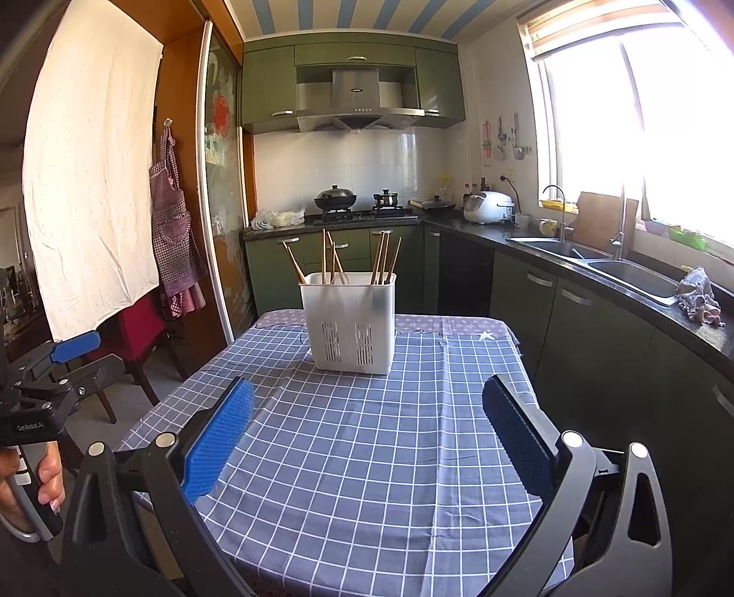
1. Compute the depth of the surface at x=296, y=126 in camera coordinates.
Maybe 1942 millimeters.
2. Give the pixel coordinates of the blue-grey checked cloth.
x=368, y=459
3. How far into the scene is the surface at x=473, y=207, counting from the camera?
Somewhere near 1623 millimeters.
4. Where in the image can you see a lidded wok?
x=335, y=198
